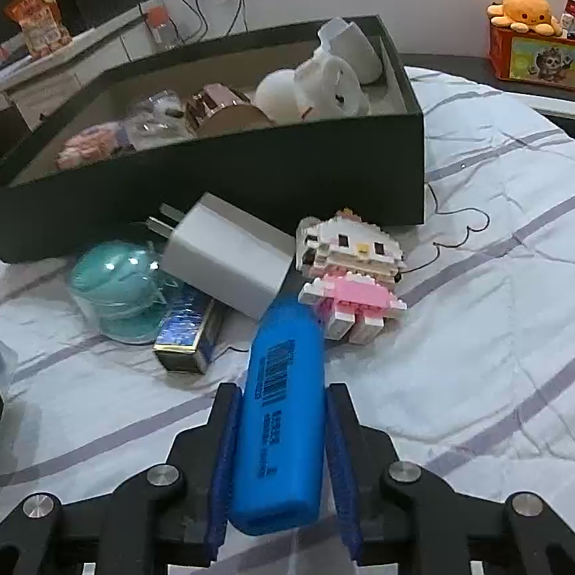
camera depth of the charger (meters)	0.165
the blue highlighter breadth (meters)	0.023
